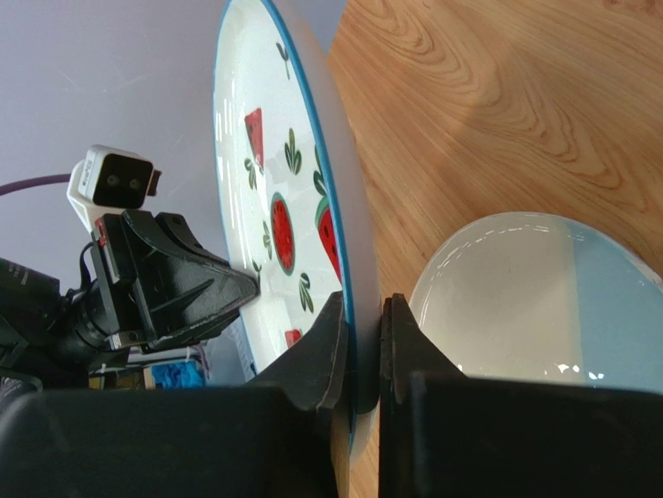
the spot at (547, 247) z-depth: 9.6 inches
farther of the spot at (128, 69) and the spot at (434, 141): the spot at (128, 69)
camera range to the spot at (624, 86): 8.4 inches
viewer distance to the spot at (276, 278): 9.4 inches
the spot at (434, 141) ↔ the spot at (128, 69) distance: 13.9 inches
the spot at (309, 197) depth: 7.0 inches
